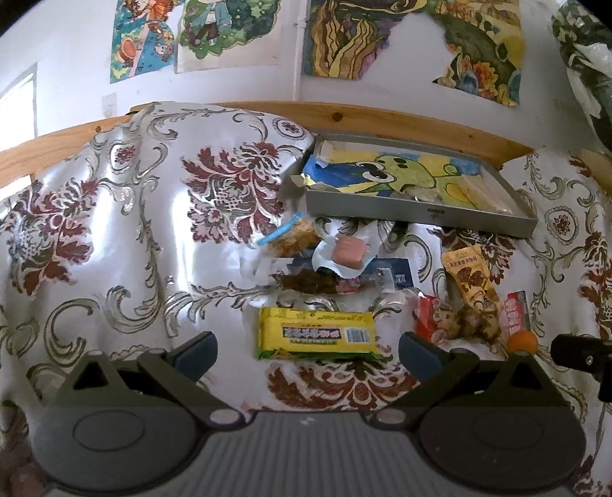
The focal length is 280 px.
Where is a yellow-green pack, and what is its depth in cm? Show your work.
Location: (290, 333)
Endpoints: (258, 332), (374, 333)
Apparent size = √((374 - 258)² + (333 - 332)²) = 116 px
True size ≈ 10.7 cm
Depth = focal length · true size / apparent size = 280 · 10.7 / 116 = 25.8 cm
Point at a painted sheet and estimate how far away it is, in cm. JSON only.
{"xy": [222, 33], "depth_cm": 47.1}
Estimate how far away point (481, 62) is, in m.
0.438
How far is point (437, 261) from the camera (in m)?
0.309
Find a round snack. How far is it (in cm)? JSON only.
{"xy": [523, 340], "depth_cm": 22.2}
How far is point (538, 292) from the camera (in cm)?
29.0
